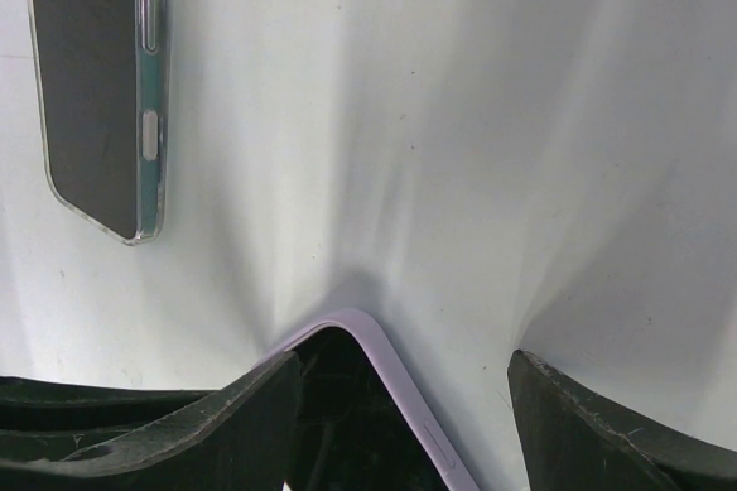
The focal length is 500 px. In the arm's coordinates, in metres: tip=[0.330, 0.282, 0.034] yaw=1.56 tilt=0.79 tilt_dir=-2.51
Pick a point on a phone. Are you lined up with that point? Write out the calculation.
Phone: pixel (365, 480)
Where the gripper would land if lowered vertically: (435, 342)
Gap right in the image ≈ -0.023 m
Gap up in the image ≈ -0.056 m
Image right, in the arm's axes = (cos(yaw), sin(yaw)) = (cos(1.56), sin(1.56)) = (0.011, 1.000)
Image up, in the arm's axes = (-sin(yaw), cos(yaw)) = (-1.000, 0.011)
Move = gap right * image right + gap up * image up = -0.023 * (0.011, 1.000) + (-0.056) * (-1.000, 0.011) = (0.056, -0.024) m
Goal = tip + move = (0.330, 0.282) + (0.056, -0.024) = (0.386, 0.258) m
Distance to move = sqrt(0.056^2 + (-0.024)^2) = 0.061 m
Lined up (within 0.02 m)? 0.061 >= 0.02, so no
